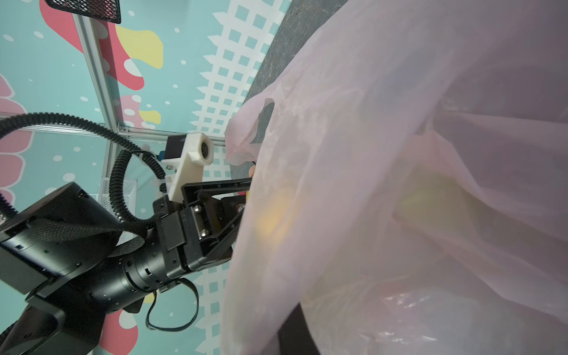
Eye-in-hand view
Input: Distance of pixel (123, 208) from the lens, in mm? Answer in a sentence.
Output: The camera sees pixel (123, 208) at a depth of 198mm.
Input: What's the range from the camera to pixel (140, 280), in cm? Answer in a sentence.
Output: Pixel (140, 280) appears at a camera distance of 19cm.
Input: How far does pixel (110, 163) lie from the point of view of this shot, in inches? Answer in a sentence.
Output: The z-distance from the camera to pixel (110, 163) is 28in.
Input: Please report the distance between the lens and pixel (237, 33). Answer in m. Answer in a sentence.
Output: The z-distance from the camera to pixel (237, 33) is 0.56m.
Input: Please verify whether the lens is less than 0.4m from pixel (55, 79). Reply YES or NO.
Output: NO
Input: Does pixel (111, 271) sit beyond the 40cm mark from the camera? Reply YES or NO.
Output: NO
